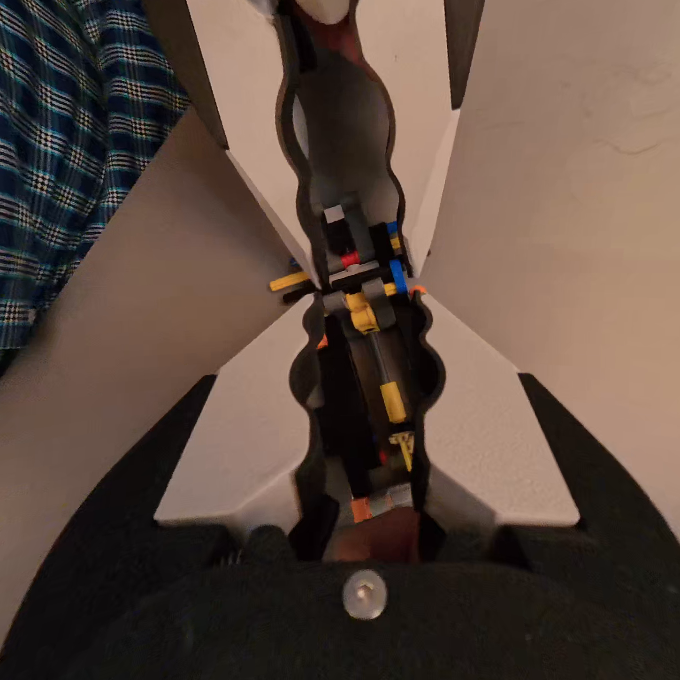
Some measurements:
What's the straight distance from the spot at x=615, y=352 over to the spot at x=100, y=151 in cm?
27.8

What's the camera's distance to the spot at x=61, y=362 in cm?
20.6

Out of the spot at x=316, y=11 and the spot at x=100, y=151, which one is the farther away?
spot at x=100, y=151

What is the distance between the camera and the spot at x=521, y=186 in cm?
16.9

